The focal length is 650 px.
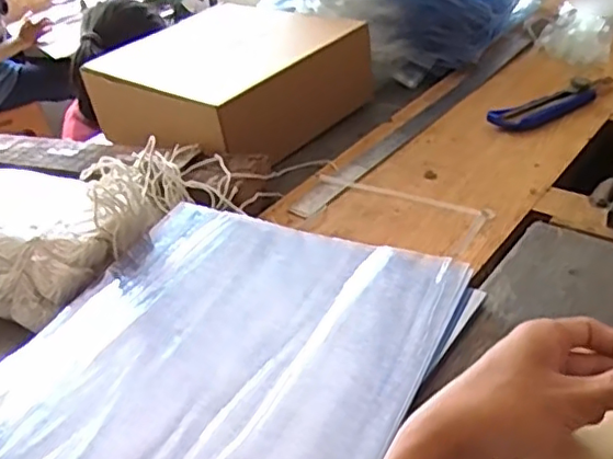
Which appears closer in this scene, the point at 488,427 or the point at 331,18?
the point at 488,427

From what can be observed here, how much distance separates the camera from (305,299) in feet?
1.596

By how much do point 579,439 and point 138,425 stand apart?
267 millimetres

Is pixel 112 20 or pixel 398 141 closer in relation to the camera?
pixel 398 141

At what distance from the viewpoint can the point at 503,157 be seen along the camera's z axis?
0.687 meters

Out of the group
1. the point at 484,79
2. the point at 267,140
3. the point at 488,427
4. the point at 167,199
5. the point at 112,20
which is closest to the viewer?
the point at 488,427

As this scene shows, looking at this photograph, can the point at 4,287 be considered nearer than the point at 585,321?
No

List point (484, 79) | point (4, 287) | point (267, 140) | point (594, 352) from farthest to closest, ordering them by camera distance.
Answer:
point (484, 79) → point (267, 140) → point (4, 287) → point (594, 352)

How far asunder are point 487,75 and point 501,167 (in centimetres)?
24.4

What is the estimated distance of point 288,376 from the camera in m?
0.429

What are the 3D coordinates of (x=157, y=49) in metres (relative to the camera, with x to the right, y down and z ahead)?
(-0.198, -0.239, 0.860)

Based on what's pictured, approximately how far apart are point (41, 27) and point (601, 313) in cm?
228.7

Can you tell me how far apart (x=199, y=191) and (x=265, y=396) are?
0.270m

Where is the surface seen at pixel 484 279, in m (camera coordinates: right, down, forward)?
(0.142, 0.040, 0.525)

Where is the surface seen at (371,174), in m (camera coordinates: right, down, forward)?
(0.068, -0.058, 0.688)

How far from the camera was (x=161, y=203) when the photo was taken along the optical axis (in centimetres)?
63.0

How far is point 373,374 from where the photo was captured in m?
0.419

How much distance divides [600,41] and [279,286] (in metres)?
0.649

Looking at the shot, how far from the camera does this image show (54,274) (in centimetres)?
52.3

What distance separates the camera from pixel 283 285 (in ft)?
1.653

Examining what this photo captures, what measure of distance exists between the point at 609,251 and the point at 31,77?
2213 millimetres

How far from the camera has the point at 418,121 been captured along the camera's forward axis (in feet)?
2.564

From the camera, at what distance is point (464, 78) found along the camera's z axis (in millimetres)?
861
